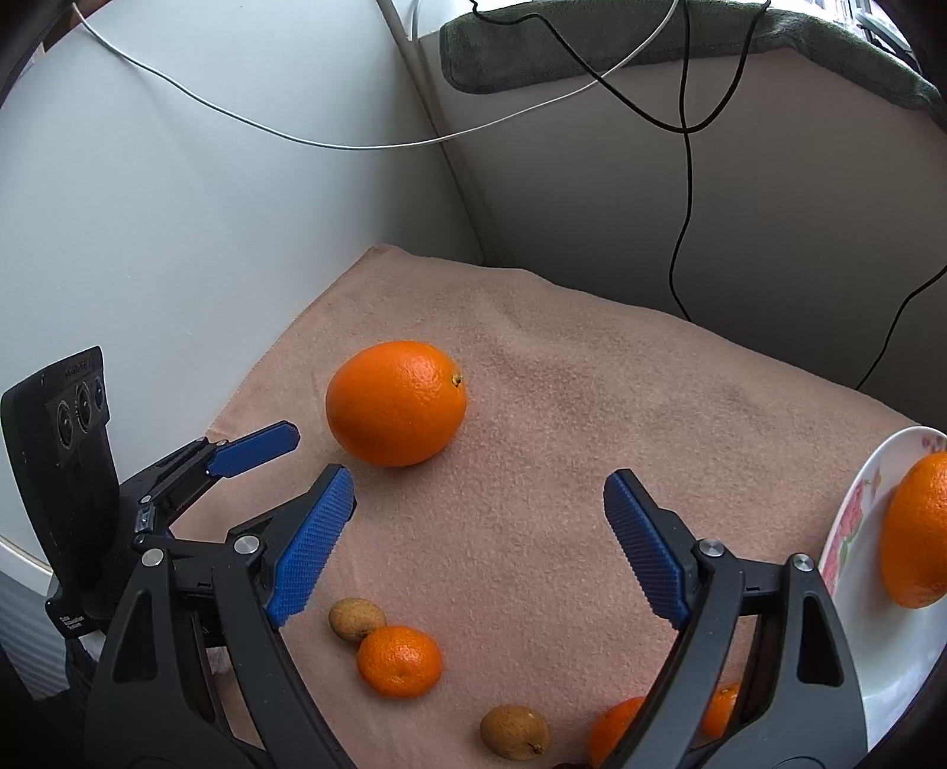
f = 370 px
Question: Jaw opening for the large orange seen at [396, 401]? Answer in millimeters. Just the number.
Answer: 71

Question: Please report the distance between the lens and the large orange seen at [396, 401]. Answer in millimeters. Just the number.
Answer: 160

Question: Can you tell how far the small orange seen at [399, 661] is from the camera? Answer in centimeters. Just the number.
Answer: 11.1

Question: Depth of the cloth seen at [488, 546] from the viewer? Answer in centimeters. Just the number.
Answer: 15.5

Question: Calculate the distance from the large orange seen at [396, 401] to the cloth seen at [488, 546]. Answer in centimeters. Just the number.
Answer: 7.9

